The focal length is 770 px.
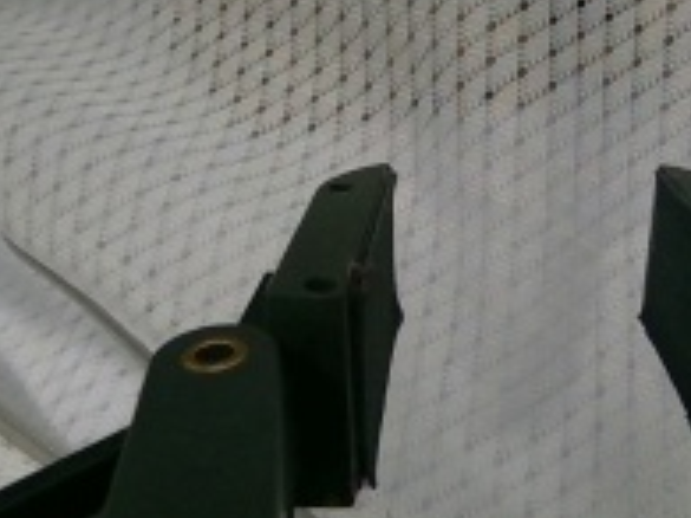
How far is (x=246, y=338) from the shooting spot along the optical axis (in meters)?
0.077

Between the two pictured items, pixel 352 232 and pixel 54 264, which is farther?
pixel 54 264

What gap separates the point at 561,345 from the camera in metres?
0.159

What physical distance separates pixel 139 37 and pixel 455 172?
9.9 cm

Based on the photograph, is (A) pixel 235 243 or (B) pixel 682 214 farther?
(A) pixel 235 243

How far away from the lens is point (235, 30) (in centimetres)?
20.8

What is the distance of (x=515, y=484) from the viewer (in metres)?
0.147

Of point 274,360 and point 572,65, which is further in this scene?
point 572,65

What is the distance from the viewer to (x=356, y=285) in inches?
3.16

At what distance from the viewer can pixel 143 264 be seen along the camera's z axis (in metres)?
0.180

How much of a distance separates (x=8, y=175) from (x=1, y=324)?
0.035 metres

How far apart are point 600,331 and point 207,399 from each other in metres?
0.110

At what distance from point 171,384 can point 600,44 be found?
133 millimetres

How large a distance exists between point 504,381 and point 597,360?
2.0 centimetres

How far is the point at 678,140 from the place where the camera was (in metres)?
0.161

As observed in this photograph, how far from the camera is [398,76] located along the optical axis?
188 mm

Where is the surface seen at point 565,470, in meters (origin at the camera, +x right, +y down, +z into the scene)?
(0.042, 0.041, 0.147)

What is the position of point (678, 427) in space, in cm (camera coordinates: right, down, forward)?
(6.4, 3.3, 14.4)

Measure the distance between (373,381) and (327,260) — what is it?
0.014 meters

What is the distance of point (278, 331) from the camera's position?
3.07 inches

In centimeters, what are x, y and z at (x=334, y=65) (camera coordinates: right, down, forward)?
(-0.2, -4.9, 19.6)
